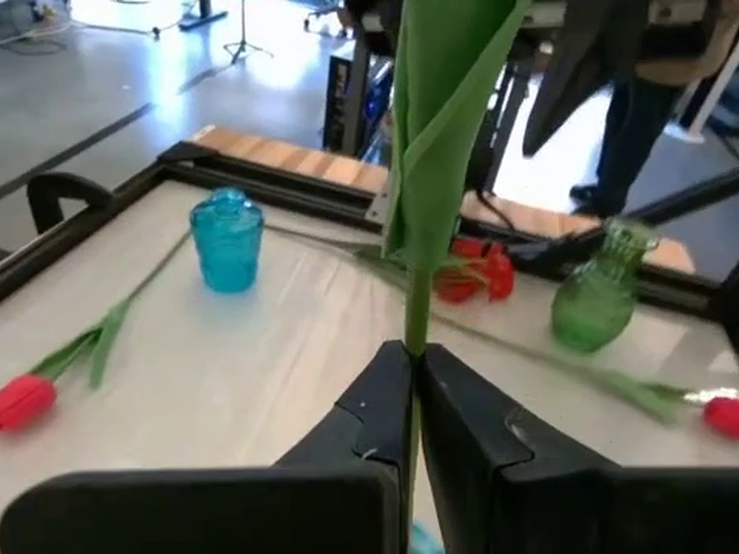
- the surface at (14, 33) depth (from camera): 3.38 metres
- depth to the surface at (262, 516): 0.04 metres
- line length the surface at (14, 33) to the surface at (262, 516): 4.46 metres
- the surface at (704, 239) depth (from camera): 2.52 metres
